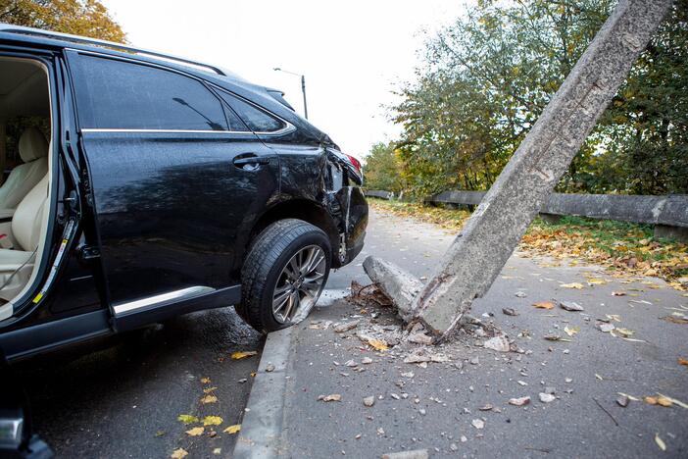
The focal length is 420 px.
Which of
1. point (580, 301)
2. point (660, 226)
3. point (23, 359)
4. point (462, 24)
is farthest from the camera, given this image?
point (462, 24)

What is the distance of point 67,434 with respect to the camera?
6.98 feet

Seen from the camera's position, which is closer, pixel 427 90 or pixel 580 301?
pixel 580 301

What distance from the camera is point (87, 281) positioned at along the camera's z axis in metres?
2.11

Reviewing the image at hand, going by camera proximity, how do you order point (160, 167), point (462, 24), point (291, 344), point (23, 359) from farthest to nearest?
point (462, 24) → point (291, 344) → point (160, 167) → point (23, 359)

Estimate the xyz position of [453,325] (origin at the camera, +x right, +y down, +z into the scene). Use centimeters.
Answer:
(70, 61, 267)

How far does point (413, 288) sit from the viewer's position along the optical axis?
3.07 meters

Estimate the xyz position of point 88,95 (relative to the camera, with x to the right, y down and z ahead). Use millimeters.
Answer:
(-1362, -714, 2225)

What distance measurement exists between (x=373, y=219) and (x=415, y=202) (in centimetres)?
358

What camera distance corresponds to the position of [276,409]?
214 cm

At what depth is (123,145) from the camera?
2238mm

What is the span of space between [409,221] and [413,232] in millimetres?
2623

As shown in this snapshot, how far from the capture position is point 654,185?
709cm

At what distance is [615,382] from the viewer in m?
2.27

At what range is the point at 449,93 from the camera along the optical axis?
33.7 ft

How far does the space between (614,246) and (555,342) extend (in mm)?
3681

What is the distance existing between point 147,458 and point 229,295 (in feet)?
3.30

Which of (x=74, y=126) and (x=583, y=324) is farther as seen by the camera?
(x=583, y=324)

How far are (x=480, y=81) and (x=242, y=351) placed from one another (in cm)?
891

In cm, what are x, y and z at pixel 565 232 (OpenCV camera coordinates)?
(372, 6, 699)

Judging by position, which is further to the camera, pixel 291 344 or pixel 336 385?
pixel 291 344

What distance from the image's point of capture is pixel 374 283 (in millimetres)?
3465

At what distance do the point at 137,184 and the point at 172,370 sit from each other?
130 cm
